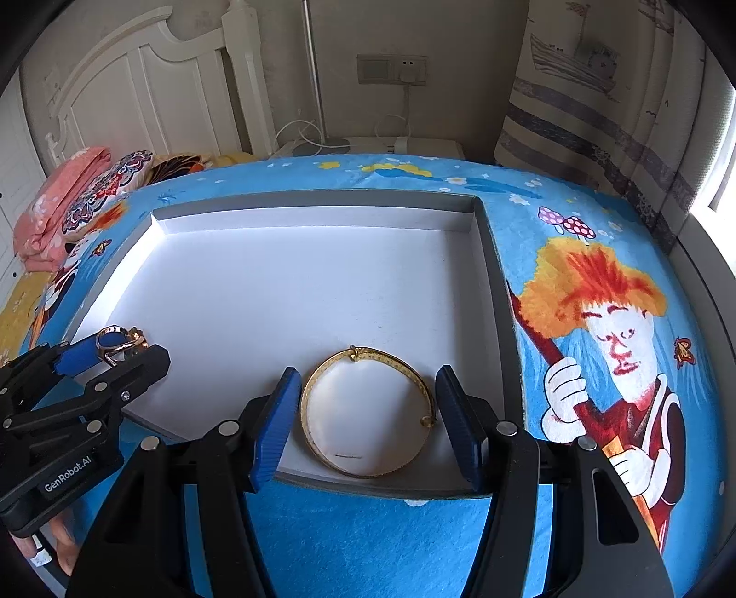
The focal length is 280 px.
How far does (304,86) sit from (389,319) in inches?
30.93

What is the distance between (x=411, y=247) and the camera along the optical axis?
0.610 feet

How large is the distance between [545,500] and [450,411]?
0.244ft

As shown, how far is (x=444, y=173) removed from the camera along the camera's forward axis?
25.6 cm

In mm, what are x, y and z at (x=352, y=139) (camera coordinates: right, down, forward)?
(-49, -456, 690)

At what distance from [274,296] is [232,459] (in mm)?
117

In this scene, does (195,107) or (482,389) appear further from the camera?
(195,107)

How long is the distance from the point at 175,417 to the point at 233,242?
13.9cm

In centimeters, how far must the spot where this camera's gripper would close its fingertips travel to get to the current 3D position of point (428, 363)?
2.9

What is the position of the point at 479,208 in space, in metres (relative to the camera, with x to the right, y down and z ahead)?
(0.070, -0.062, 0.167)

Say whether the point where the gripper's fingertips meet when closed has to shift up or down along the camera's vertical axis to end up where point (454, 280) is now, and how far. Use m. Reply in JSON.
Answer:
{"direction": "up", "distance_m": 0.051}

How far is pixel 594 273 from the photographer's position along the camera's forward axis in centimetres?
16.9

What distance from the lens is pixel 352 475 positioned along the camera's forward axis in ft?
0.342

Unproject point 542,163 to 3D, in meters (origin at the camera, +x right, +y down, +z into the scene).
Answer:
(0.298, -0.243, 0.381)

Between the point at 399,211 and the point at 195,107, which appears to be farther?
the point at 195,107

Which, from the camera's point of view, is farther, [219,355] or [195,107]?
[195,107]

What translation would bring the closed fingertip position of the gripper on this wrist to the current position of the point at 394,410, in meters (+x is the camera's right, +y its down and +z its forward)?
(0.010, 0.011, -0.008)

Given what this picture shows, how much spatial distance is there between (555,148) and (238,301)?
1.675 ft

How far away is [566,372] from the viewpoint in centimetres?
12.7

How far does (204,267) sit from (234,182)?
0.436 ft

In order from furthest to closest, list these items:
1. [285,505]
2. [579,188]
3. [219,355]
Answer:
1. [579,188]
2. [219,355]
3. [285,505]

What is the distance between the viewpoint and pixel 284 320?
0.157m

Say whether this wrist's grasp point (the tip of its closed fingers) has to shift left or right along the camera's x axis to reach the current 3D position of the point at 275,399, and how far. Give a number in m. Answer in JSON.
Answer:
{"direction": "left", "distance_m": 0.034}

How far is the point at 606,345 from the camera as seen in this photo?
5.24 inches

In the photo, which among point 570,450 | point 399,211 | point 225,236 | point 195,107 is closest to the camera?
point 570,450

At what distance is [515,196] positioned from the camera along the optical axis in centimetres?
23.0

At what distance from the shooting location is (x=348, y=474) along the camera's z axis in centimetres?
10.5
